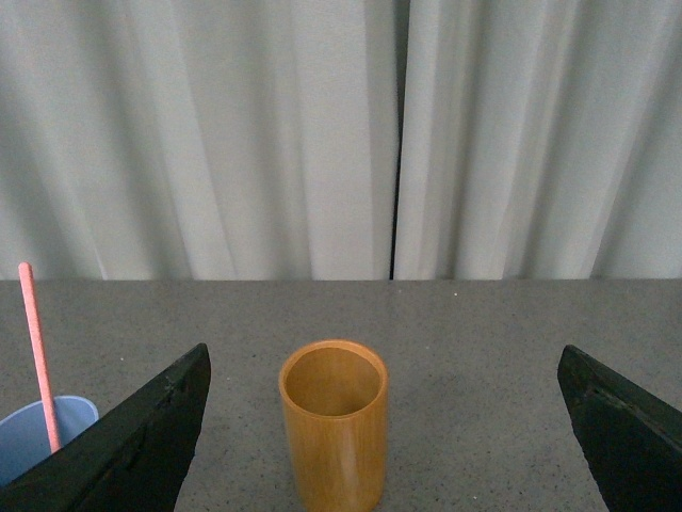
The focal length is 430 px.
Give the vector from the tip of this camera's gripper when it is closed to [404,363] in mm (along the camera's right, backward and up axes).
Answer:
(66, -401, -98)

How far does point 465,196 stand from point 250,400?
0.407m

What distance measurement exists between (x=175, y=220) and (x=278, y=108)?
0.811 feet

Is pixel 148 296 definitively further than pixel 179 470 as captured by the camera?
Yes

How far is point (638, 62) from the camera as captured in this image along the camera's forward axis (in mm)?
494

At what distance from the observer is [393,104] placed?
544 mm

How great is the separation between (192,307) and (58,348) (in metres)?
0.171

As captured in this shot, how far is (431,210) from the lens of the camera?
1.977ft

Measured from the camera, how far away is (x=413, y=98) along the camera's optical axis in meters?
0.525

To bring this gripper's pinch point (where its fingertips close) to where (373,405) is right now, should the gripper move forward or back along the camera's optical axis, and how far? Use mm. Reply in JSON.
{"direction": "forward", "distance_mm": 187}

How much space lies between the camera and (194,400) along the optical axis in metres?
0.090

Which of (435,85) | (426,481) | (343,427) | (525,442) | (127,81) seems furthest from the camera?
(127,81)

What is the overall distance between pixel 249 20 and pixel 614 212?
1.877 ft

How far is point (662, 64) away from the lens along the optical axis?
0.505 meters

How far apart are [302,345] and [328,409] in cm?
17.9

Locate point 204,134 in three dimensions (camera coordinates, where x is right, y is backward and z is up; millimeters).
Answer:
(-176, -542, 162)

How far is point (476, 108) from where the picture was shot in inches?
22.01

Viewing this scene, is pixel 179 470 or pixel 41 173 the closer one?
pixel 179 470

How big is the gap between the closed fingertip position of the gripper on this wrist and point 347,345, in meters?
0.240

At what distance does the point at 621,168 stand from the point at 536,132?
0.127m

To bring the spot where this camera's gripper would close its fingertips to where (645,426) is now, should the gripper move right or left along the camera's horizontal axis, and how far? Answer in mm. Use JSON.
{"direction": "right", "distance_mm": 46}

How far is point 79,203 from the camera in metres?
0.625

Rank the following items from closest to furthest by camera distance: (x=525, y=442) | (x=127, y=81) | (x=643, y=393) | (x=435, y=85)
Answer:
(x=643, y=393) → (x=525, y=442) → (x=435, y=85) → (x=127, y=81)

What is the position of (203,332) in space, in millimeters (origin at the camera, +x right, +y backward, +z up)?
(-184, -561, -94)

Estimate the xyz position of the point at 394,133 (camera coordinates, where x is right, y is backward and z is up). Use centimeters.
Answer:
(7.1, -56.6, 17.0)

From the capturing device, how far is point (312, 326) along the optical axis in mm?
564

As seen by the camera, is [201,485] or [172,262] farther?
[172,262]
